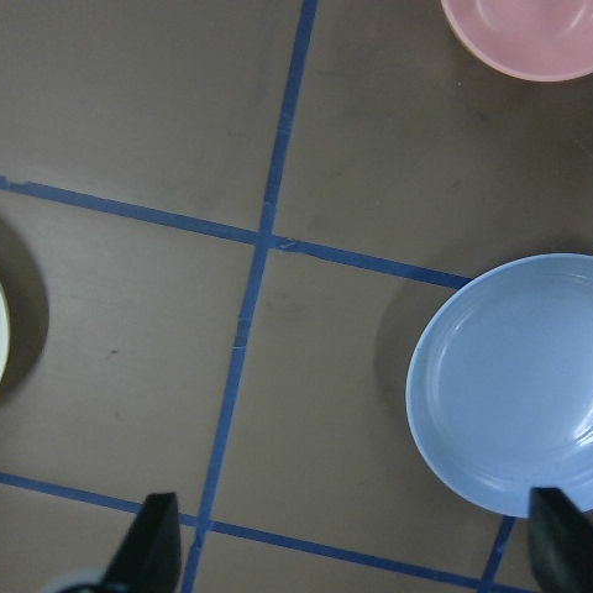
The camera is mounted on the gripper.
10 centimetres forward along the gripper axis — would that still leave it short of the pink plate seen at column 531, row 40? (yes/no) yes
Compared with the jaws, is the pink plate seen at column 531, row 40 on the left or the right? right
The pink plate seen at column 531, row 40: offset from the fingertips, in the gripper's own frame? 13.1 centimetres to the right, 19.8 centimetres up, 23.0 centimetres forward
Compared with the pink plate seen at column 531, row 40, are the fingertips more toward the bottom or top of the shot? bottom
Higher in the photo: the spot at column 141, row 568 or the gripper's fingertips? the gripper's fingertips
